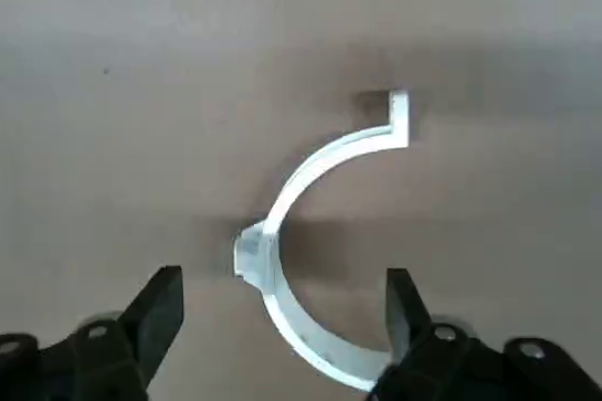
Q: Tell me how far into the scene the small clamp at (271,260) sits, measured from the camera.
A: about 0.19 meters
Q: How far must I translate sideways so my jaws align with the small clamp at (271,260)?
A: 0.01 meters to the left
